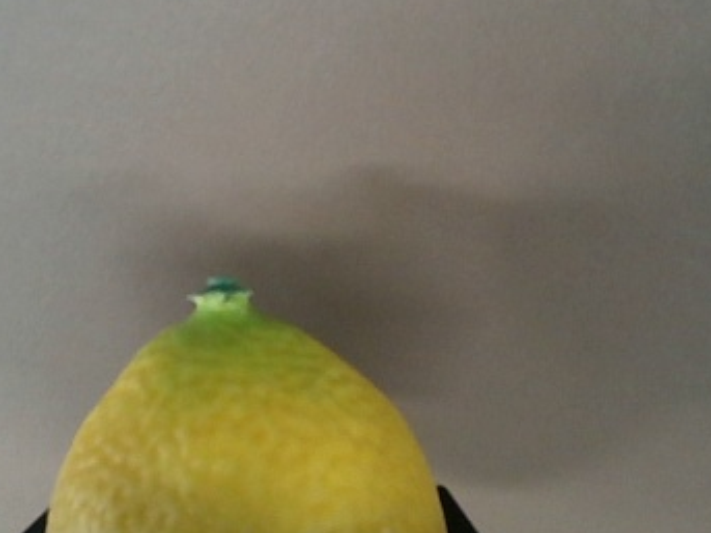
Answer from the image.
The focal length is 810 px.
Question: If I'm looking through this camera, how far away is the yellow lemon near [249, 523]? Measure in metres. Round it. Tell me briefly.
Answer: I'd say 0.10 m.

Question: Tell me the distance between the yellow lemon near [249, 523] and the spot at [600, 500]. Measure in metres. Round it. Tell me briefly.
Answer: Around 0.13 m, point to point.

Question: Checking: how far is the spot at [301, 40] from my camera right now? Measure in metres. Round it. Tell me briefly.
Answer: 0.14 m, roughly.

Question: The spot at [600, 500] farther than the spot at [266, 102] by? Measure in metres. Round it. Tell me briefly.
Answer: It's 0.06 m deeper.

Question: The spot at [415, 341] — depth? Measure in metres. Round it. Tell me briefly.
Answer: 0.18 m from the camera.

Question: What distance separates the spot at [627, 459] from the camera? Measure in metres. Round it. Tell me briefly.
Answer: It's about 0.20 m away.

